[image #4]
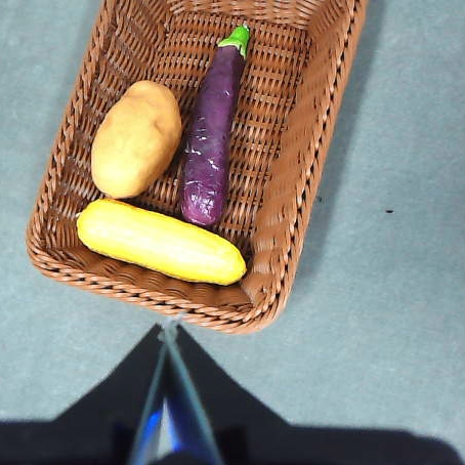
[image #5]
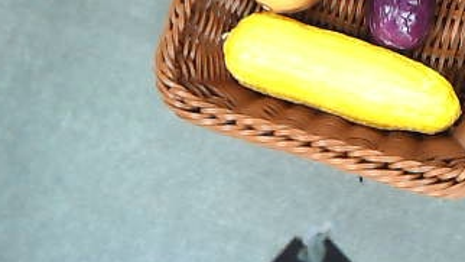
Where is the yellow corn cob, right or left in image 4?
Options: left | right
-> left
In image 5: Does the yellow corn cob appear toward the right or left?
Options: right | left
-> right
